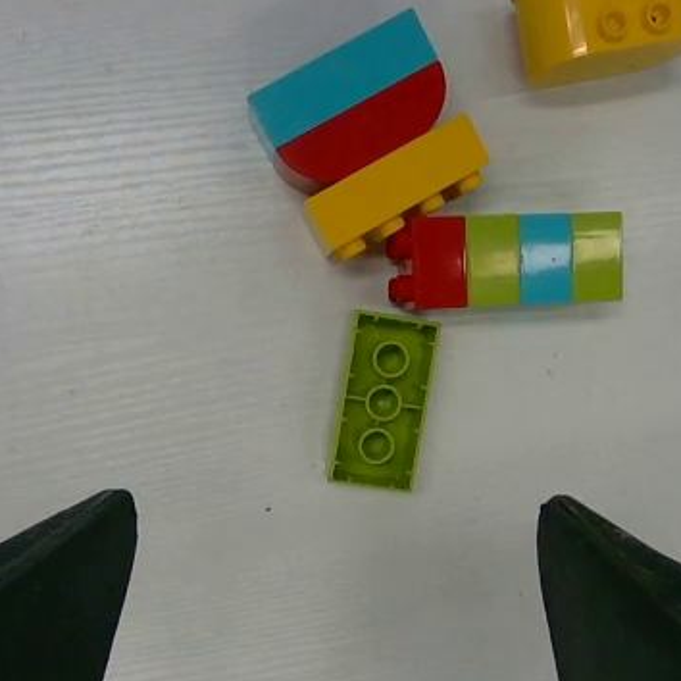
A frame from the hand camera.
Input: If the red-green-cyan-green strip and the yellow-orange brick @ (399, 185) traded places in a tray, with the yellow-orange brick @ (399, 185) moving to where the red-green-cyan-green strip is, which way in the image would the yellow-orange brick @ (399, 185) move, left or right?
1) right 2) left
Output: 1
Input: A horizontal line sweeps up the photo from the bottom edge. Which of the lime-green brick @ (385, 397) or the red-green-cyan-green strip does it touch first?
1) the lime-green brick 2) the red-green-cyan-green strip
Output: 1
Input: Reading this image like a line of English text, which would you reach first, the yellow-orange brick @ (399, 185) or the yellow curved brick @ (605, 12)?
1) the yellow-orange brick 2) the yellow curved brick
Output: 1
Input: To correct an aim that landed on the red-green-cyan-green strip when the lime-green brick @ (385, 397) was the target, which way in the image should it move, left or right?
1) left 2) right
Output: 1
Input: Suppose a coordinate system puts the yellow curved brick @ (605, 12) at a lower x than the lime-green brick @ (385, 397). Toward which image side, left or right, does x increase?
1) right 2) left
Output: 2
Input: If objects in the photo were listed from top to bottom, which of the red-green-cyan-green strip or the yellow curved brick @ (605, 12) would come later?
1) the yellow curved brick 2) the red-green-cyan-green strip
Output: 2
